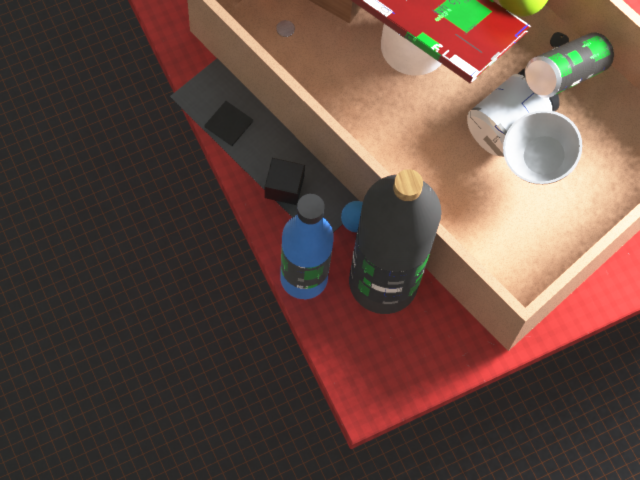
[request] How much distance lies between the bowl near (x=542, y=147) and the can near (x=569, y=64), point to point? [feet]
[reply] 0.4
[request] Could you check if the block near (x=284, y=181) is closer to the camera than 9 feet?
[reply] yes
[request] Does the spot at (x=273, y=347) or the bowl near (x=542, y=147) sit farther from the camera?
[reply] spot at (x=273, y=347)
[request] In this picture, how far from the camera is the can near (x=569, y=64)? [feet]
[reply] 5.8
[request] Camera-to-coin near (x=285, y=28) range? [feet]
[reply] 6.2
